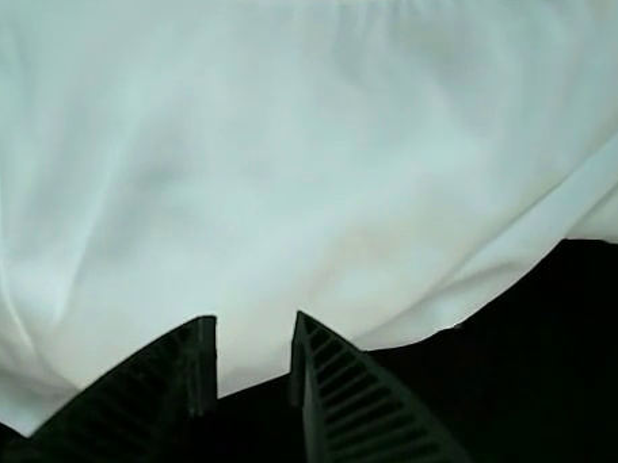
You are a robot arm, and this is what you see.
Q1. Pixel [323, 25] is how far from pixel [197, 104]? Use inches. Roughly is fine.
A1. 2

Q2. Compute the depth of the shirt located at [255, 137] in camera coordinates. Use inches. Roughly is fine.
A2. 8

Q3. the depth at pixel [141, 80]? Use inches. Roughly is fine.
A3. 7

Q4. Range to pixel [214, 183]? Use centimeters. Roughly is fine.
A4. 19

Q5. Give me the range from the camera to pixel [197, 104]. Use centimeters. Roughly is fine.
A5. 19

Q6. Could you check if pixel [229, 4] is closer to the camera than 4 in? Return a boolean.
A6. false

